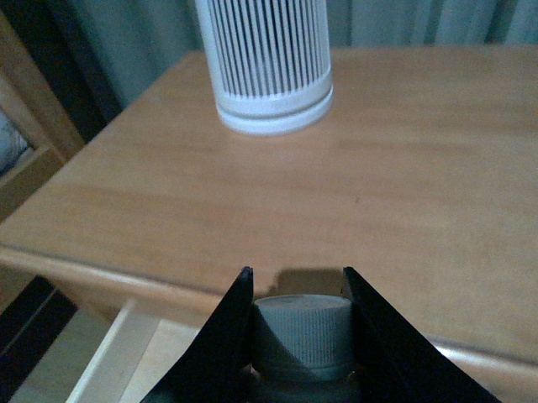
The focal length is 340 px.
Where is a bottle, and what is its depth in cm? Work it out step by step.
Location: (303, 363)
Edges: (253, 348), (352, 348)
Span in pixels = 352 - 253 = 99 px
Physical span ≈ 2.4 cm
Distance = focal length * physical span / span in pixels = 340 * 2.4 / 99 = 8.2 cm
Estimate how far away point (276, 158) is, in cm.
30.4
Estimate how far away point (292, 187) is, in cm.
27.3
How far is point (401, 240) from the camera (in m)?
0.22
